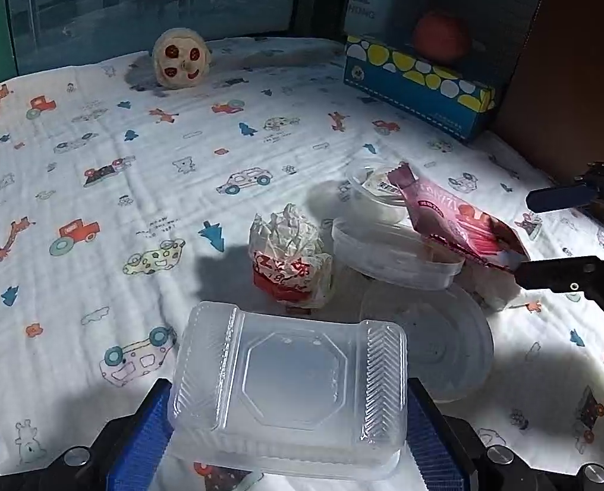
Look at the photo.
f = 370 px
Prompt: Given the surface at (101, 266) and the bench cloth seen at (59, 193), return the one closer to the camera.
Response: The surface at (101, 266)

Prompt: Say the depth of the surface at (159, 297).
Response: 22.4 centimeters

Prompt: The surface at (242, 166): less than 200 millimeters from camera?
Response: No

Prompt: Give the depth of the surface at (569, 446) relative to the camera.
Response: 17.4 centimeters

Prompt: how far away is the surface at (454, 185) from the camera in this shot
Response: 37.2 centimeters

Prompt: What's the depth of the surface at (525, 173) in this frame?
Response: 42.8 centimeters

